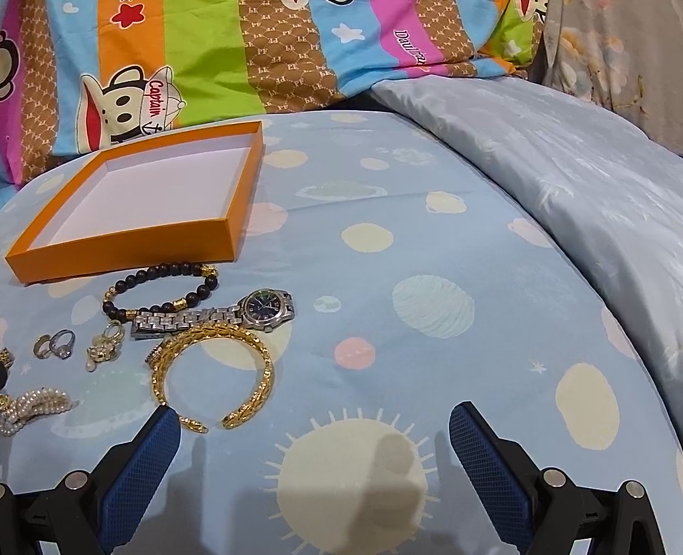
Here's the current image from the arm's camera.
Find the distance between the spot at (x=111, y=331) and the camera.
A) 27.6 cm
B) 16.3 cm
B
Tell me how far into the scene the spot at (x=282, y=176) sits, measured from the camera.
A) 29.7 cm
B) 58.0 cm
A
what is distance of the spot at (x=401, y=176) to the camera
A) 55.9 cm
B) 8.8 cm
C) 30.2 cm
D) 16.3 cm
C
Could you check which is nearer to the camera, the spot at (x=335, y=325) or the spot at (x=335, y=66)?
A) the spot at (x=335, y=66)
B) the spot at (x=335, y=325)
B
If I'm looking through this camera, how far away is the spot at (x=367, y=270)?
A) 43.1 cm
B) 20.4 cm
B
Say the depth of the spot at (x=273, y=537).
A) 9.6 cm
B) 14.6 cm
A
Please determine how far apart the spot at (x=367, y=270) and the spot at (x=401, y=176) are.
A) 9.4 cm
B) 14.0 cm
B
